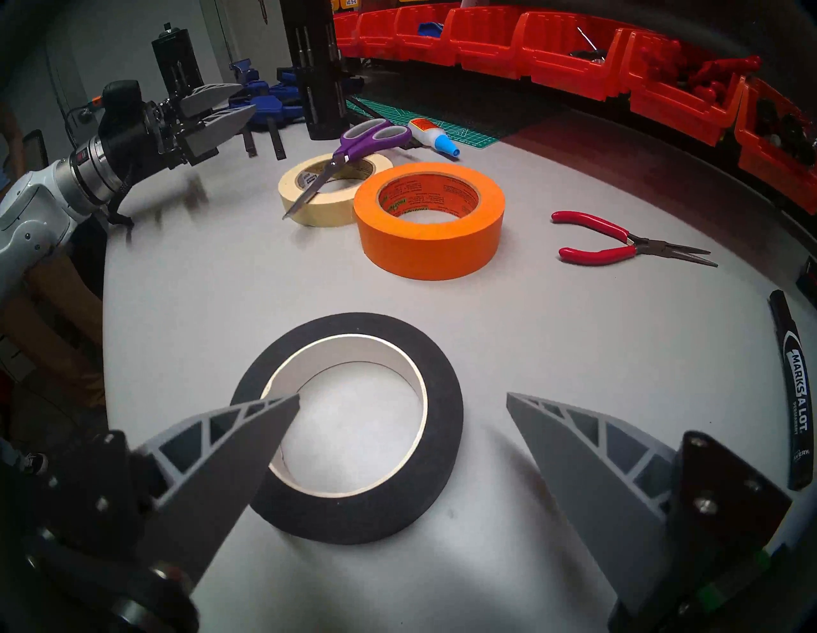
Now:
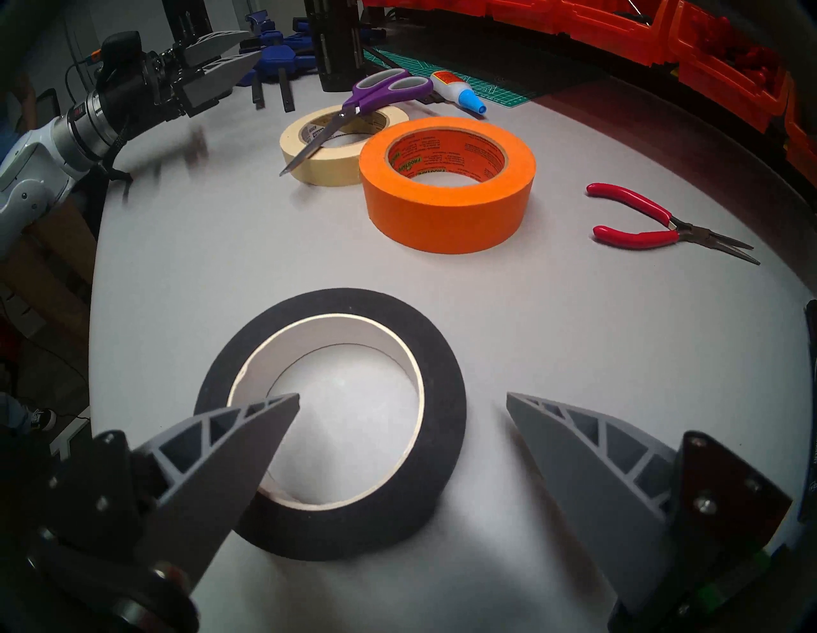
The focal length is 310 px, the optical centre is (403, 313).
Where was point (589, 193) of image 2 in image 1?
[554, 220]
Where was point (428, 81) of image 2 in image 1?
[407, 129]
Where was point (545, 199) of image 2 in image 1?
[517, 228]
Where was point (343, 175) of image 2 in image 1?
[339, 216]
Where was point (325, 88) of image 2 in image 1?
[312, 137]
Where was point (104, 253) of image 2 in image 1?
[112, 293]
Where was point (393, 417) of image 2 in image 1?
[400, 420]
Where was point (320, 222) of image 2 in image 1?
[320, 258]
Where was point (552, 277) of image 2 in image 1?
[527, 294]
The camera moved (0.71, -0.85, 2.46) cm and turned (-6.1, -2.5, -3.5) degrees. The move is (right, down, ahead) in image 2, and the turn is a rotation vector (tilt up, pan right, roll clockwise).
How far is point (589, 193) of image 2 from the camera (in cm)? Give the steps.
Match in image 1: (554, 220)
Lens distortion: too large to triangulate
Estimated depth ≈ 21.9 cm
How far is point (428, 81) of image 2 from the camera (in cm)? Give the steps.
Match in image 1: (407, 129)
Lens distortion: too large to triangulate
Estimated depth ≈ 28.0 cm
